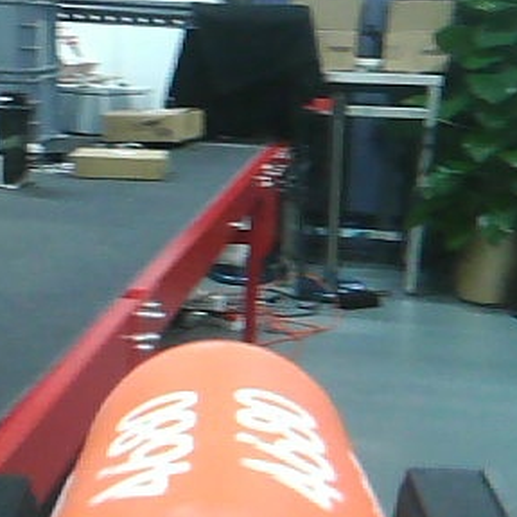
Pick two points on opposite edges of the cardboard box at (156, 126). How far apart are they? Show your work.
True size ≈ 32.2 cm
Opposite edges: (103, 126), (203, 126)
Size in pixels = 203 - 103 = 100 px
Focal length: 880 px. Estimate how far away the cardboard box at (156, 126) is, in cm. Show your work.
Depth = focal length × true size / size in pixels = 880 × 32.2 / 100 = 283.4 cm
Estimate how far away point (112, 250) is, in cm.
149.4
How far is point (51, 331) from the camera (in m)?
1.106
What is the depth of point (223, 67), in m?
2.843
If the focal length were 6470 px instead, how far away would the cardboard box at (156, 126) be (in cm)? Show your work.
Depth = focal length × true size / size in pixels = 6470 × 32.2 / 100 = 2083.3 cm
